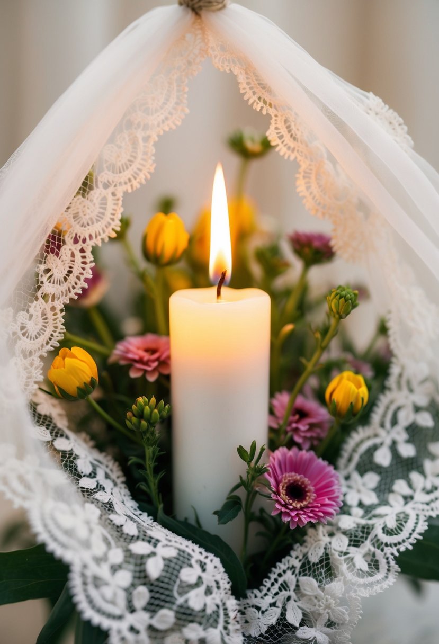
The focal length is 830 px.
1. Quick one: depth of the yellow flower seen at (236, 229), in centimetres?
51.4 centimetres.
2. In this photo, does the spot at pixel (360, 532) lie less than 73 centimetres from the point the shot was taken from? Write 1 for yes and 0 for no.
1
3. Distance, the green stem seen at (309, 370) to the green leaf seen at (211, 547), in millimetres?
99 millimetres.
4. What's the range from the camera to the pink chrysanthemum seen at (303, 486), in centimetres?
38.8 centimetres.
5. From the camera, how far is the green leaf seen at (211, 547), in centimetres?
37.2 centimetres.
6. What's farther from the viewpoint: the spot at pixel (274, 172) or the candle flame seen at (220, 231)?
The spot at pixel (274, 172).
